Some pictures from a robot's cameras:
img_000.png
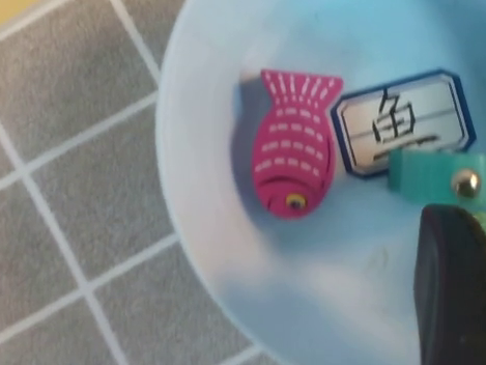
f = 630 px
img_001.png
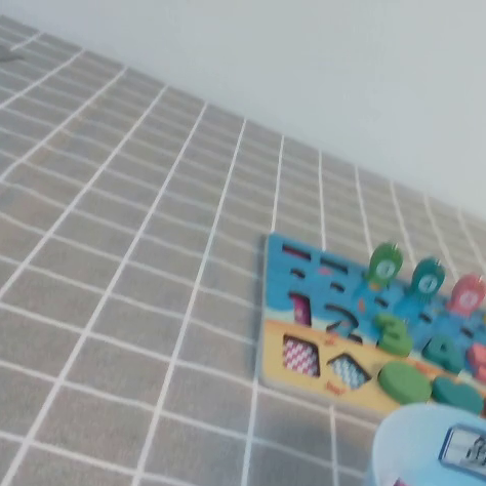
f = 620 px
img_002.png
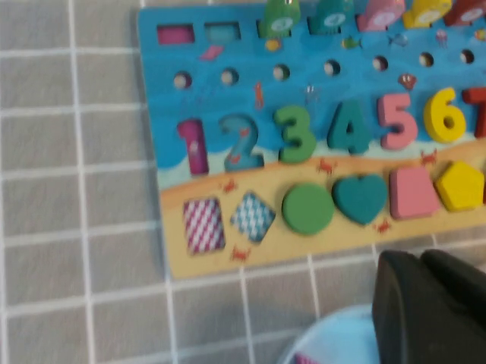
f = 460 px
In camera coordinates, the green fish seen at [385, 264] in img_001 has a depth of 0.500 meters.
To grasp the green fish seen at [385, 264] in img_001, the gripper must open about 0.024 meters.
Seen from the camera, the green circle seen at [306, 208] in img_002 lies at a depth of 0.305 meters.
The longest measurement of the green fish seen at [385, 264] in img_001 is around 0.041 meters.
